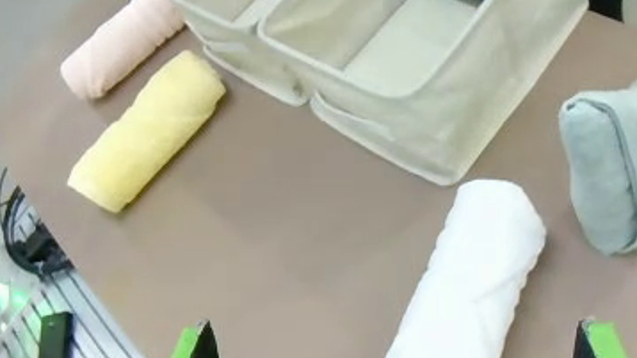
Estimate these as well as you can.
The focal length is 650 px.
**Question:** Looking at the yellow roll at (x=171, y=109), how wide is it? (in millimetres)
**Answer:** Something like 79 millimetres.

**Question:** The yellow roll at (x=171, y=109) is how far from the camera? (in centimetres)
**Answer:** It's 74.7 centimetres away.

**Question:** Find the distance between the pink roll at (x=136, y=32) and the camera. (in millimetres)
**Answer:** About 872 millimetres from the camera.

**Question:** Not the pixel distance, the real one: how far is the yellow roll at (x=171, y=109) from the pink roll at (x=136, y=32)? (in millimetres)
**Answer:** Looks like 202 millimetres.

